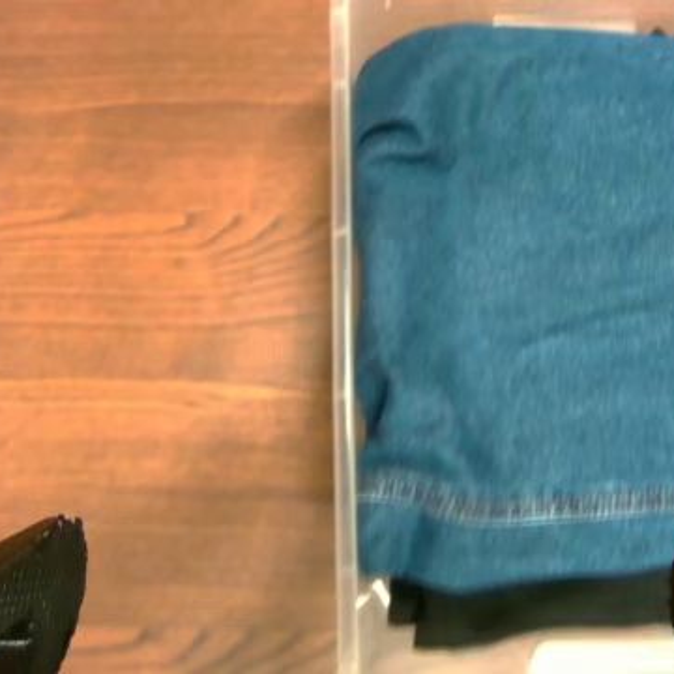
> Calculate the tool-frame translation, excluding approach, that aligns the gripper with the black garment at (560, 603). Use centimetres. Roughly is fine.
It's 10 cm to the right and 19 cm down.
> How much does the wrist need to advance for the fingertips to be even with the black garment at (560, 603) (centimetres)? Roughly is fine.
Close to 16 cm.
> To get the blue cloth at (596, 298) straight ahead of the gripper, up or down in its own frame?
In the gripper's frame, pointing straight at the blue cloth at (596, 298) requires the gripper to move down.
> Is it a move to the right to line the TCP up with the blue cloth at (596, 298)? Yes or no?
Yes.
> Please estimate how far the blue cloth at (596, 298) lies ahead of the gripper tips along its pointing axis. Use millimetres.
222 mm more.
